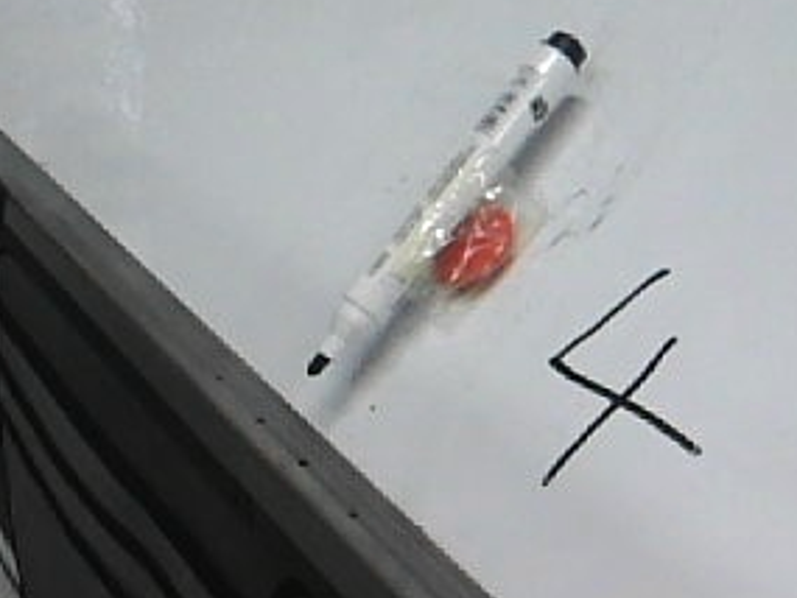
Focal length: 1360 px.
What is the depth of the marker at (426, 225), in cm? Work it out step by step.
True span: about 13.6 cm
Opposite edges: (307, 372), (578, 41)
Span in the image = sqrt((578 - 307)^2 + (372 - 41)^2) = 428 px
Depth = focal length * true span / span in the image = 1360 * 13.6 / 428 = 43.2 cm
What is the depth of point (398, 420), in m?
0.410
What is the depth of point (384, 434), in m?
0.410
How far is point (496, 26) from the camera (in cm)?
47.2
